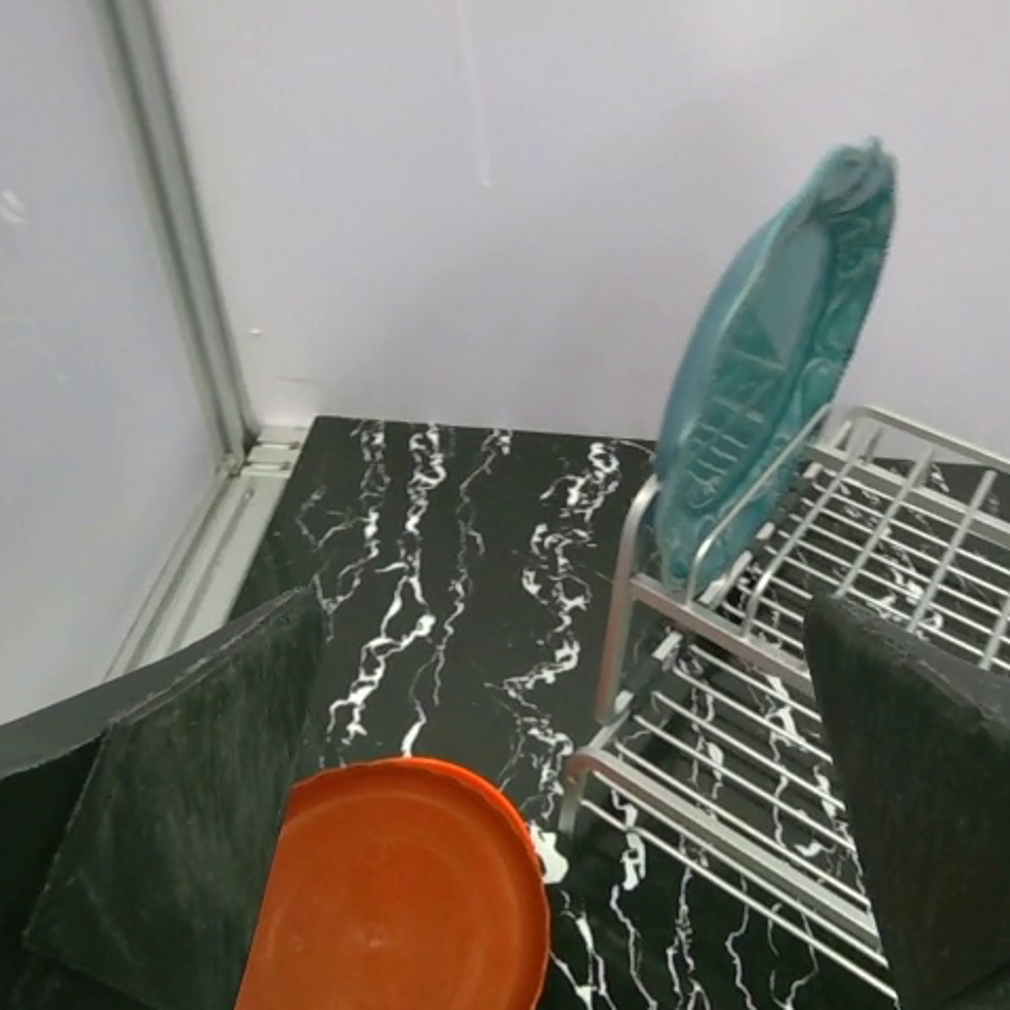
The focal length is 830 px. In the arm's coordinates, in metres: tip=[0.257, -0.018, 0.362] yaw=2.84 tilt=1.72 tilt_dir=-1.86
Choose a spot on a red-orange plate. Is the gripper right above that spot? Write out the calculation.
Red-orange plate: at (399, 895)
Going straight down, the gripper lands: below the image
Gap right in the image ≈ -0.071 m
Gap up in the image ≈ 0.093 m
Image right, in the arm's axes = (cos(yaw), sin(yaw)) = (cos(2.84), sin(2.84)) = (-0.955, 0.297)
Image up, in the arm's axes = (-sin(yaw), cos(yaw)) = (-0.297, -0.955)
Move = gap right · image right + gap up · image up = -0.071 · (-0.955, 0.297) + 0.093 · (-0.297, -0.955) = (0.040, -0.110) m
Target = tip + move = (0.257, -0.018) + (0.040, -0.110) = (0.297, -0.128) m
Distance to move = √(0.040² + (-0.110)²) = 0.117 m
Lined up (within 0.02 m)? 0.117 ≥ 0.02, so no
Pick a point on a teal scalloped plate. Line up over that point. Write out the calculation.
Teal scalloped plate: at (777, 361)
Going straight down, the gripper lands: below the image
Gap right in the image ≈ 0.101 m
Gap up in the image ≈ 0.249 m
Image right, in the arm's axes = (cos(yaw), sin(yaw)) = (cos(2.84), sin(2.84)) = (-0.955, 0.297)
Image up, in the arm's axes = (-sin(yaw), cos(yaw)) = (-0.297, -0.955)
Move = gap right · image right + gap up · image up = 0.101 · (-0.955, 0.297) + 0.249 · (-0.297, -0.955) = (-0.170, -0.208) m
Target = tip + move = (0.257, -0.018) + (-0.170, -0.208) = (0.087, -0.226) m
Distance to move = √((-0.170)² + (-0.208)²) = 0.269 m
Lined up to begin with (within 0.02 m)? 0.269 ≥ 0.02, so no
